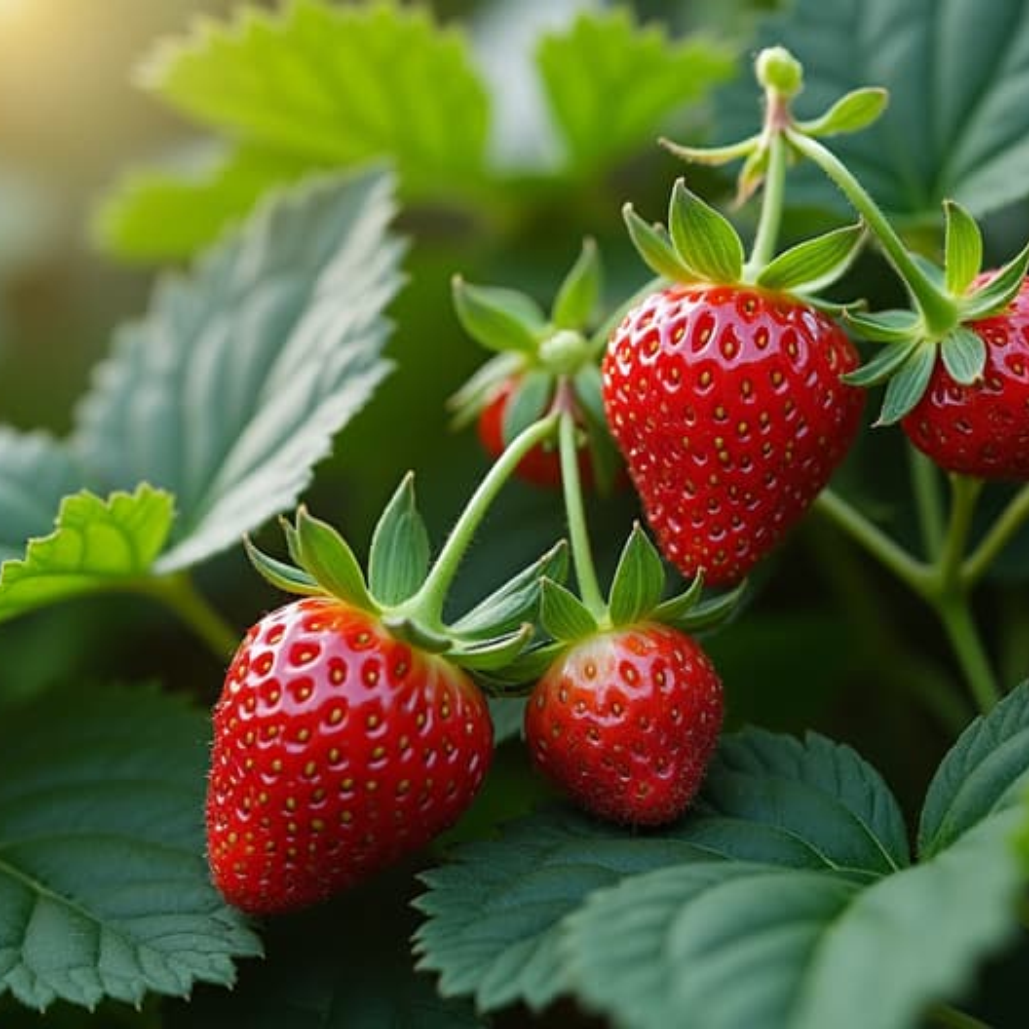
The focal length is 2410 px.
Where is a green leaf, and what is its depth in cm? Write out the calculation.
Pixel: (593, 854)
Opposite edges: (418, 944), (877, 776)
Size in pixels = √((877 - 418)² + (944 - 776)²) = 489 px
True size ≈ 5.4 cm
Depth = focal length · true size / size in pixels = 2410 · 5.4 / 489 = 26.6 cm
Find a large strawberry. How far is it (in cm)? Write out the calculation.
Pixel: (727, 390)
Opposite edges: (720, 215), (724, 581)
Size in pixels = √((724 - 720)² + (581 - 215)²) = 366 px
True size ≈ 4.2 cm
Depth = focal length · true size / size in pixels = 2410 · 4.2 / 366 = 27.7 cm
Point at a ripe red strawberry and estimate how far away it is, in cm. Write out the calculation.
Pixel: (336, 757)
Opposite edges: (230, 901), (410, 647)
Size in pixels = √((410 - 230)² + (901 - 647)²) = 311 px
True size ≈ 3.4 cm
Depth = focal length · true size / size in pixels = 2410 · 3.4 / 311 = 26.3 cm
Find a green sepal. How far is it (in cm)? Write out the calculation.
Pixel: (398, 548)
Opposite edges: (390, 605), (410, 472)
Size in pixels = √((410 - 390)² + (605 - 472)²) = 134 px
True size ≈ 1.5 cm
Depth = focal length · true size / size in pixels = 2410 · 1.5 / 134 = 27.0 cm
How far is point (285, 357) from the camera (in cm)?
33.9
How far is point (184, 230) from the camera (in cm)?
42.8
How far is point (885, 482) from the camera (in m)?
0.350
